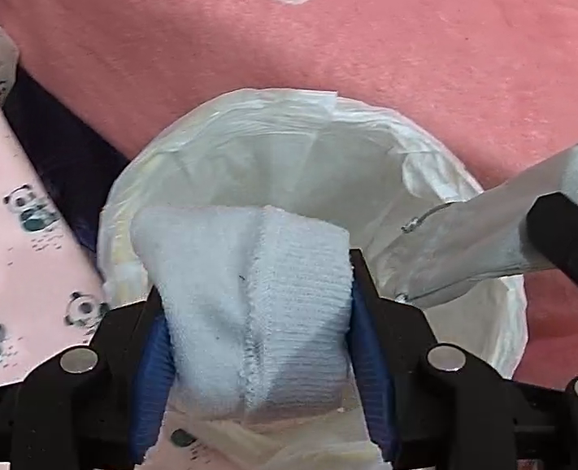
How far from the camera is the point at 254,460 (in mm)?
224

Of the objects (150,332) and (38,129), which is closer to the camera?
(150,332)

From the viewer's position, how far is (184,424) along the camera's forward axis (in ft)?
0.756

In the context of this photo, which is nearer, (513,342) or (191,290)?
(191,290)

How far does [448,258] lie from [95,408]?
0.127m

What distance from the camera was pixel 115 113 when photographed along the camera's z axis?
1.598 feet

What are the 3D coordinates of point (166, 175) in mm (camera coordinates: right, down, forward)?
(-76, -36, 303)

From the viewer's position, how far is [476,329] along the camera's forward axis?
0.308 metres

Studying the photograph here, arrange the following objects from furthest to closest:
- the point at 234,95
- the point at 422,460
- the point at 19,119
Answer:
the point at 19,119, the point at 234,95, the point at 422,460

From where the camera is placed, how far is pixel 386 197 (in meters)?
0.380

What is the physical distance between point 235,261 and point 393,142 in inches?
10.37

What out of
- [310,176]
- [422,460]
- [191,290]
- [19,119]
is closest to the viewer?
[422,460]

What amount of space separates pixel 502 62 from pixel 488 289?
0.213m

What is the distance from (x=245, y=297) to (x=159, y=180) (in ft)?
0.693

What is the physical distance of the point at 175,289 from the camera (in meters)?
0.102

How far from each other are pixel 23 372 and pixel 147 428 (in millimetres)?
189

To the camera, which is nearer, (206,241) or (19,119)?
(206,241)

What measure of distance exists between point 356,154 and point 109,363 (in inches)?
12.24

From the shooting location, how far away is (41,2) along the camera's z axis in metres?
0.426

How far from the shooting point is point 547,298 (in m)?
0.404

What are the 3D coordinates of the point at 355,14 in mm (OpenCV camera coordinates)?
(57, -178, 378)

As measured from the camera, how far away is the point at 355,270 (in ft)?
0.372

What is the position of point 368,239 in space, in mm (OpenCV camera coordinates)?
(67, 5, 418)
